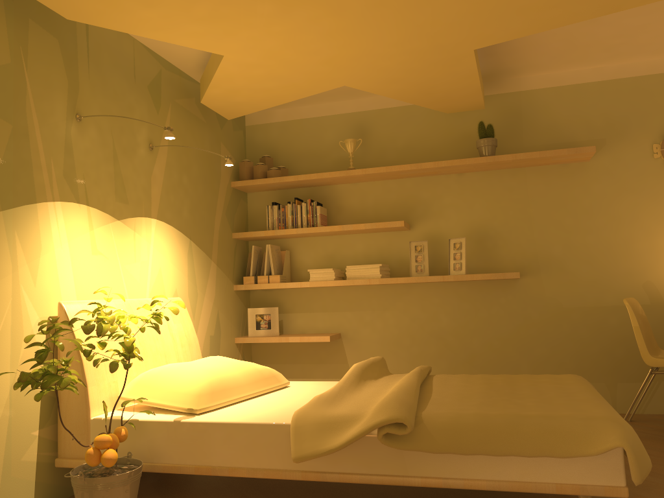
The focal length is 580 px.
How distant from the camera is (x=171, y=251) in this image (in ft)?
11.7

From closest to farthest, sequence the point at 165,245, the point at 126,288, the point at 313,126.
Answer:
the point at 126,288 < the point at 165,245 < the point at 313,126

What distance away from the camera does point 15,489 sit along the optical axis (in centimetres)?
234

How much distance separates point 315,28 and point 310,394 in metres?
1.78

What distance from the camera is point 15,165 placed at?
2444 millimetres

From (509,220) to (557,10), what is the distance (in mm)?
1745

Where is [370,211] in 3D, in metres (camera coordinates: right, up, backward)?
(0.30, 0.29, -4.45)

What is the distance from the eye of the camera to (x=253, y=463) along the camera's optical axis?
226 cm

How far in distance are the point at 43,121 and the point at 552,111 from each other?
10.8 feet

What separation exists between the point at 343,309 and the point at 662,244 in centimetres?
227

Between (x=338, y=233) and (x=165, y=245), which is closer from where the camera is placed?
(x=165, y=245)

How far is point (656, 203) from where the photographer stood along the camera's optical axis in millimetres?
3899

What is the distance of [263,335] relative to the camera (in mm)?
4381

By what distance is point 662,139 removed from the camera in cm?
392

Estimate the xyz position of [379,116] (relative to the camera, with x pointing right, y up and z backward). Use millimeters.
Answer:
(366, 1032, -4477)

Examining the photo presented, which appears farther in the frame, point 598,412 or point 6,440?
point 6,440

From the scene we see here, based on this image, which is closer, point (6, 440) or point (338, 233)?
point (6, 440)

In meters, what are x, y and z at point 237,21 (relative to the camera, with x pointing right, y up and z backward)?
(-0.44, 1.05, -2.67)

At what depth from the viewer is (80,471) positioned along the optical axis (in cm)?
206

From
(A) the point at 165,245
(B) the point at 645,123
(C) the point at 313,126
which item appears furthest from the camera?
(C) the point at 313,126

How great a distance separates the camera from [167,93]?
3.64 meters

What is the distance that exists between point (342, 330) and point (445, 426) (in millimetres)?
2433

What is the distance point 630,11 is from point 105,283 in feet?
10.6
